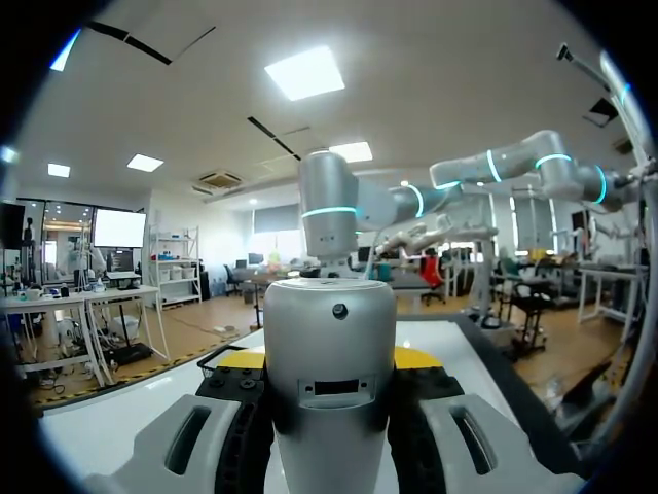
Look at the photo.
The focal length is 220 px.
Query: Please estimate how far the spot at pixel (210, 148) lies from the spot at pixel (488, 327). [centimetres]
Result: Measured point to point, the spot at pixel (210, 148) and the spot at pixel (488, 327) are 407.7 cm apart.
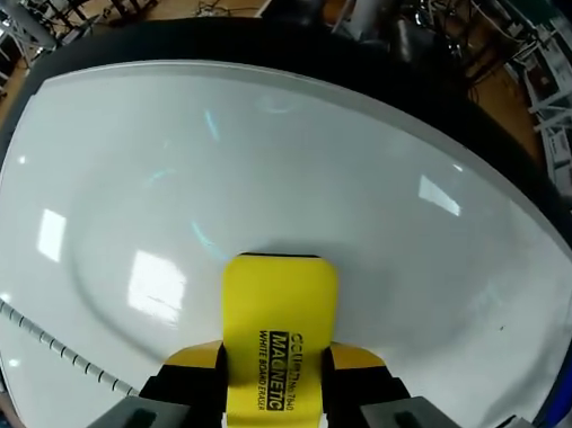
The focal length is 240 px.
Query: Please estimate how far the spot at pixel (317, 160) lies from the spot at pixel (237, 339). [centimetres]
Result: Measured point to point, the spot at pixel (317, 160) and the spot at pixel (237, 339) are 9.9 cm apart.
